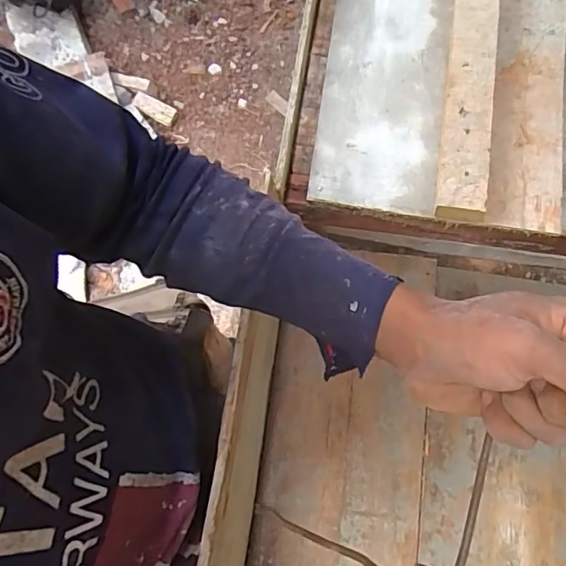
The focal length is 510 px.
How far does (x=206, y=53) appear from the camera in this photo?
5.343 feet

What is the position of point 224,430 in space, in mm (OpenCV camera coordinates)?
(-46, 126, 455)

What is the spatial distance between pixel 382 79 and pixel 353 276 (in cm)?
38.9

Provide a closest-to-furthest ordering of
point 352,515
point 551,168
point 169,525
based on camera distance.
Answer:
point 169,525 < point 551,168 < point 352,515

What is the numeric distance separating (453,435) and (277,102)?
1.26m

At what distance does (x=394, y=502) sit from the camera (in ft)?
1.93

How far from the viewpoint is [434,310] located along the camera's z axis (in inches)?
10.94

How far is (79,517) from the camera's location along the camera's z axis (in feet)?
1.03

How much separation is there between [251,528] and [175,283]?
0.35 meters

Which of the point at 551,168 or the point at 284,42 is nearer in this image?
the point at 551,168

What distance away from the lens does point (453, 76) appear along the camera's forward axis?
0.55 m

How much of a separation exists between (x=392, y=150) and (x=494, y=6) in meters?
0.21

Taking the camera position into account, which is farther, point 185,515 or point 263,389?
point 263,389

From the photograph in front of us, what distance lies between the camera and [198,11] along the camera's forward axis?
1.66 metres

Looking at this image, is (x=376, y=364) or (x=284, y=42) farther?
(x=284, y=42)

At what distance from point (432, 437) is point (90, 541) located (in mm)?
404

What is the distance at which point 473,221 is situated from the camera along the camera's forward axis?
1.747 feet

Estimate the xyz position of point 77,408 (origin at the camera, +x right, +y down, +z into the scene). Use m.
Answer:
(-0.121, 0.076, 0.336)

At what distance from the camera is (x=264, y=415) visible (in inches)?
24.76

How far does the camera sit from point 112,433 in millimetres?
355

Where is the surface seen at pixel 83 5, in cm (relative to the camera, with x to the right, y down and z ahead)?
(-60.5, -87.2, 166.2)

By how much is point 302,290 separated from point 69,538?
0.19 m

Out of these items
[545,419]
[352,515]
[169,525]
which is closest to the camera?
[545,419]
